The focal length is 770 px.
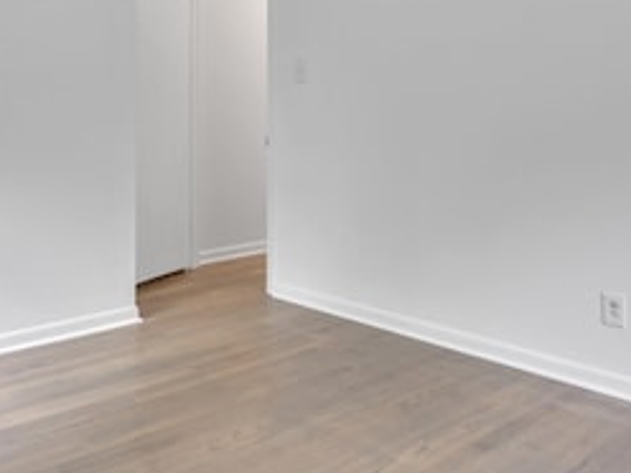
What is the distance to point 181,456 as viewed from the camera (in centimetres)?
248

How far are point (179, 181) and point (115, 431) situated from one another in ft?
8.08

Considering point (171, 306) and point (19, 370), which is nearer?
point (19, 370)

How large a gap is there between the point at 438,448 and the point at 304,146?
6.36 ft

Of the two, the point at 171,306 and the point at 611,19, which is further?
the point at 171,306

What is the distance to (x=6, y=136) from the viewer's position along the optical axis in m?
3.20

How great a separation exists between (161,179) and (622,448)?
9.49ft

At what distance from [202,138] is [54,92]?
5.96 feet

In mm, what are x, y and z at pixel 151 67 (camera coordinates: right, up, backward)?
(-1012, 1041, -4538)

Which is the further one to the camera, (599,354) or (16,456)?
(599,354)

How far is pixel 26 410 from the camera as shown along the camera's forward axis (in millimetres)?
2746

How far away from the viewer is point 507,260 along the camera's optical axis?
3.50 m

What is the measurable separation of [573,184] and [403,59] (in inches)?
38.0

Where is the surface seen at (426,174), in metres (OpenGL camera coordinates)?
(0.49, 0.31, -3.71)

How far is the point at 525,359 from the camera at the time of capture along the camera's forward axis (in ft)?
11.5

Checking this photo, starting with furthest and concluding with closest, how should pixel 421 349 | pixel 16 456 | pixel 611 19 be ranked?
pixel 421 349 → pixel 611 19 → pixel 16 456

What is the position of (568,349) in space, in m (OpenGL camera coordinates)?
(0.97, -0.43, -3.38)

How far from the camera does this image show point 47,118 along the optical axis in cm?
334

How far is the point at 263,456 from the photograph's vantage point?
99.6 inches

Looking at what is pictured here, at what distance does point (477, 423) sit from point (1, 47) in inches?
94.9

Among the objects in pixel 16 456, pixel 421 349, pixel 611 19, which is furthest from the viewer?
pixel 421 349

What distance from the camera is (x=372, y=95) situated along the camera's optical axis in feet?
12.6

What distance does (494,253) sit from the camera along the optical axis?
353 centimetres
